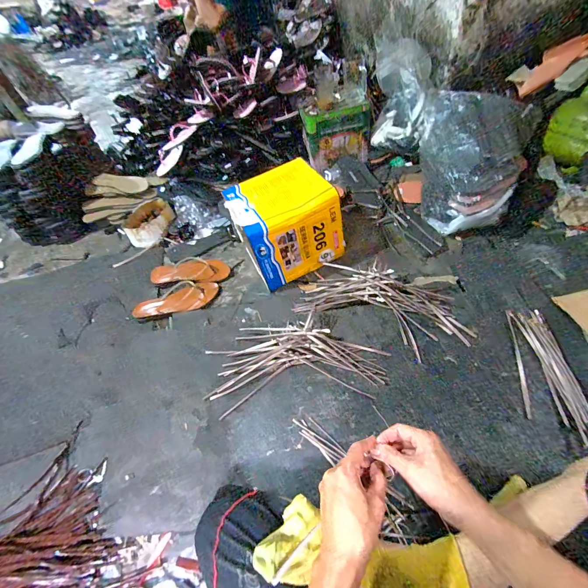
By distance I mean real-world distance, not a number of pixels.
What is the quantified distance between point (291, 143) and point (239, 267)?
0.618 m

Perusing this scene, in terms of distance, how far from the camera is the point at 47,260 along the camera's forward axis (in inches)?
46.20

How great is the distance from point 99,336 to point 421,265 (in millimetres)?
937

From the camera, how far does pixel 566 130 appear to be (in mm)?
959

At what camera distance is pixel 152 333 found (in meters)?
0.848

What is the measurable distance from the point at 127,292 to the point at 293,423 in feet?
2.193

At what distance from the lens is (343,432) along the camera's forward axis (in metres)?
0.623

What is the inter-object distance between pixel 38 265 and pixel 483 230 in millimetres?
1533

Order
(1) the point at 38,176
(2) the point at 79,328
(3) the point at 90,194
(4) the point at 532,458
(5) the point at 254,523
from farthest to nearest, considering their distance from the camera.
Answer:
(3) the point at 90,194 → (1) the point at 38,176 → (2) the point at 79,328 → (4) the point at 532,458 → (5) the point at 254,523

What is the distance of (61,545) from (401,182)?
4.215ft

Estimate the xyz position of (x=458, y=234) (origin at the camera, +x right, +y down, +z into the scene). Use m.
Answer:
(0.502, -0.181, 0.945)

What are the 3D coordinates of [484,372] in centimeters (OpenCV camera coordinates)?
(39.4, 16.2, 64.0)

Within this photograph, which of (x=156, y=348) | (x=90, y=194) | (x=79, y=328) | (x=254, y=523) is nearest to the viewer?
(x=254, y=523)

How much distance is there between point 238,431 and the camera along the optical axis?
65.9cm

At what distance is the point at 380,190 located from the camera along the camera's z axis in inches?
42.87

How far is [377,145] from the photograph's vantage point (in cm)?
118.1

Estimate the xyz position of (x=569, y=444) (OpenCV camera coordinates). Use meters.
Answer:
(0.485, 0.265, 0.545)

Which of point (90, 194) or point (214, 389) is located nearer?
point (214, 389)

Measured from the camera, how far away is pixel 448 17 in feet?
3.158

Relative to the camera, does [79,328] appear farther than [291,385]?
Yes

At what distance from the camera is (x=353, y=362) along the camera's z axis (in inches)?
26.87

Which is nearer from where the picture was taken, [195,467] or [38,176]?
[195,467]

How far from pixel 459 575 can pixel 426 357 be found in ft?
1.196
